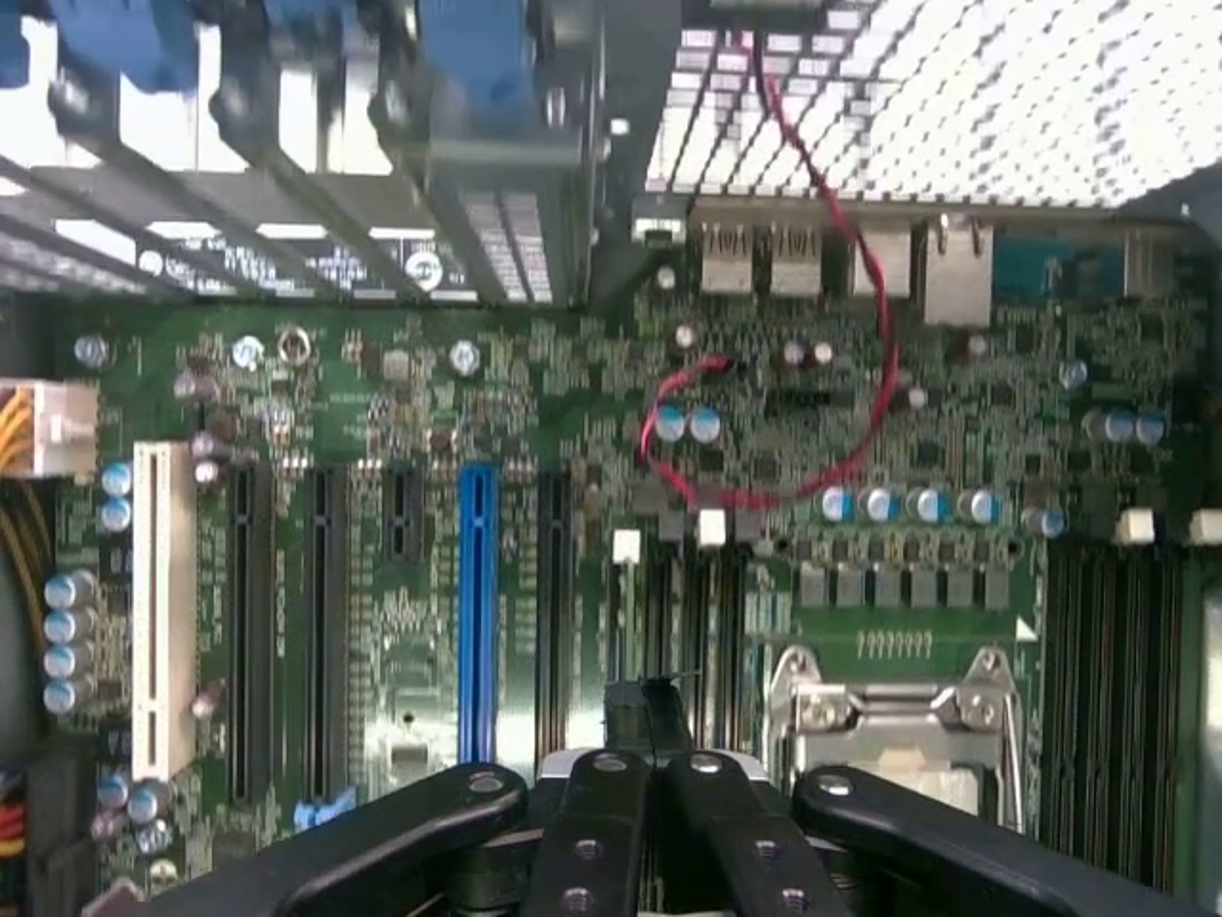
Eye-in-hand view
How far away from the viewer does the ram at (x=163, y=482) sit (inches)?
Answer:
Roughly 7.5 inches.
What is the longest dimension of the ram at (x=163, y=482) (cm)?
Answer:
Roughly 8.6 centimetres.
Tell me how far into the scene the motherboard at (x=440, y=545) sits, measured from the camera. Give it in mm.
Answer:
Roughly 206 millimetres.
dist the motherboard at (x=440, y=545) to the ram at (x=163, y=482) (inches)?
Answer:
Roughly 2.8 inches.
